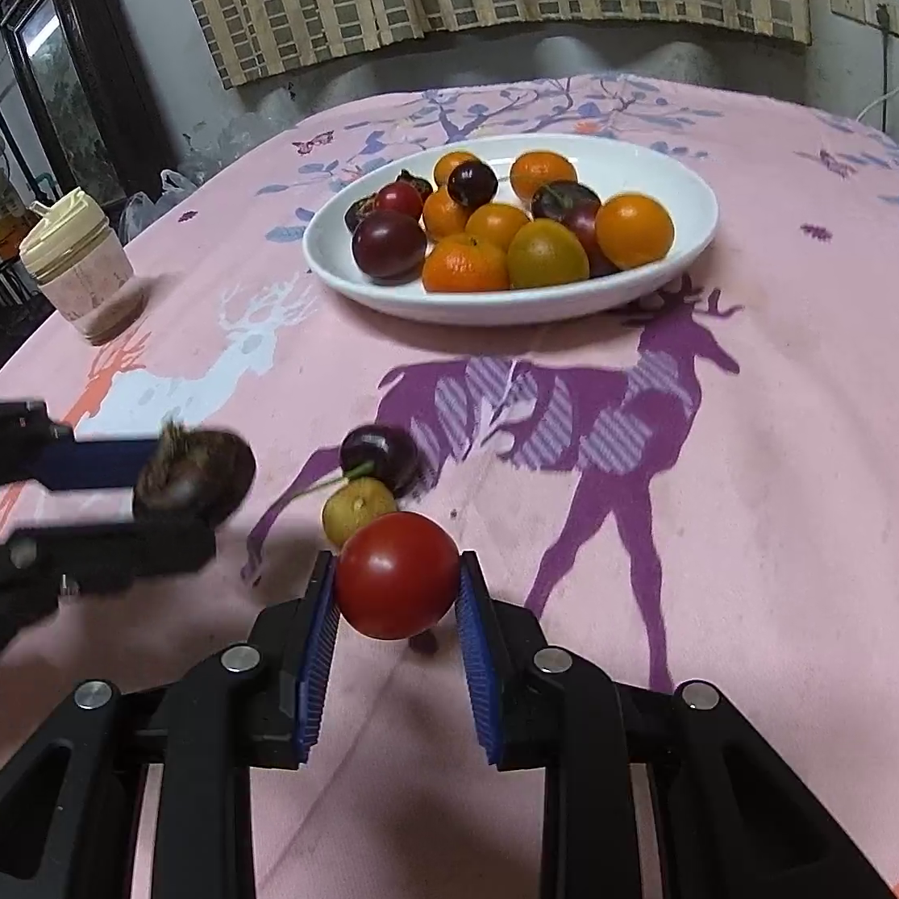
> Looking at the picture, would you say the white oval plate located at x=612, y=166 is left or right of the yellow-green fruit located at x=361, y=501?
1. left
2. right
2
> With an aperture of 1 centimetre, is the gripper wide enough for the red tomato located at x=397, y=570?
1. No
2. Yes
1
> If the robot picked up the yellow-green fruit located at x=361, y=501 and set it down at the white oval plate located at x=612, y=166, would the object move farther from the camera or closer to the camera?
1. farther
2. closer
1
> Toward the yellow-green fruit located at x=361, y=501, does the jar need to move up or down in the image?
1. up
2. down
2
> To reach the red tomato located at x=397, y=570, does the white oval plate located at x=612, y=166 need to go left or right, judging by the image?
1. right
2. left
2
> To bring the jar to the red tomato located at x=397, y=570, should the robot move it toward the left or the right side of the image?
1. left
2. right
2
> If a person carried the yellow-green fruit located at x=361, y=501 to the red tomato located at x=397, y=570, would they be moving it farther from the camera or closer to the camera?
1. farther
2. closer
2
